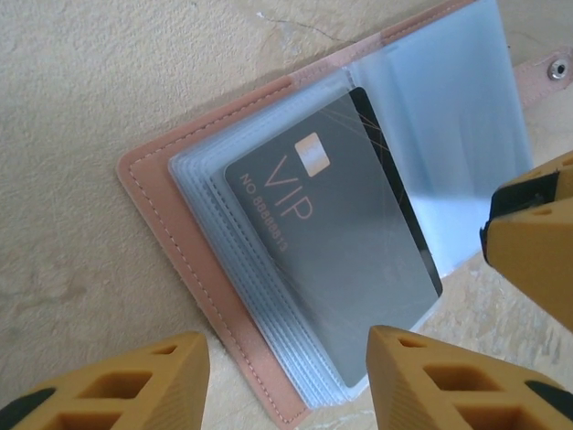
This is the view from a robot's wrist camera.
nearer item, point (205, 27) vs point (525, 12): Point (205, 27)
point (458, 184) camera distance: 5.8 inches
point (132, 214) z-depth: 3.7 inches
more remote of point (105, 101) and point (389, 130): Point (389, 130)
depth of point (316, 267): 4.5 inches
point (316, 267) to point (205, 27) dist: 3.1 inches
